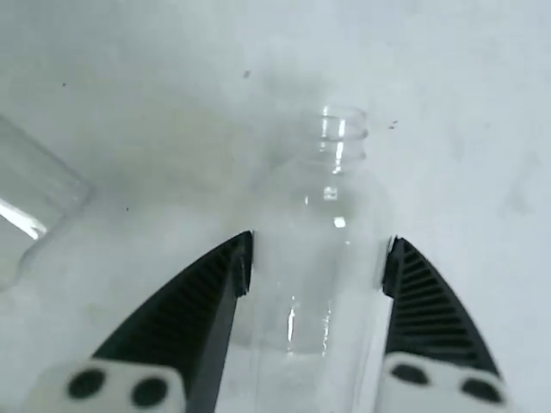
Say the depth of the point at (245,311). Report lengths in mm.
168

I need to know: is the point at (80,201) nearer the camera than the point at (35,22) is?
no

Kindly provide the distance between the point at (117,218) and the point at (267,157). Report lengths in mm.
66

